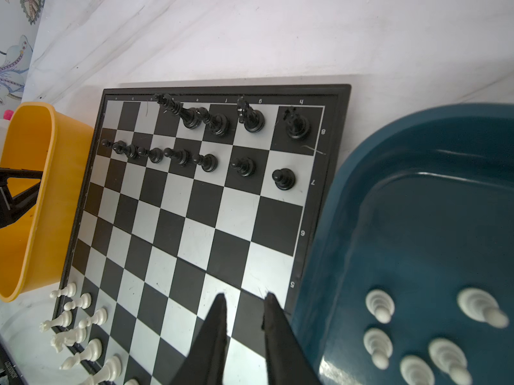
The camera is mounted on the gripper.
**Question:** Would a person carrying the blue tray located at (440, 215) over to the board located at (181, 234) have to move it toward the right or the left side of the photo?
1) left 2) right
**Answer:** 1

**Question:** If the board located at (181, 234) stays put, does the blue tray located at (440, 215) need a nudge closer to the camera or farther from the camera to meet it?
1) closer 2) farther
**Answer:** 2

**Question:** Is the hand placed to the left of the white pawn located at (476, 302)?
1) No 2) Yes
**Answer:** 2

**Question:** To head to the white pawn, should the board located at (181, 234) move down or up in the image?
1) up 2) down
**Answer:** 2

**Question:** If you start at the blue tray located at (440, 215) and move toward the white pawn in the picture, do you go down or up?
1) up 2) down
**Answer:** 2

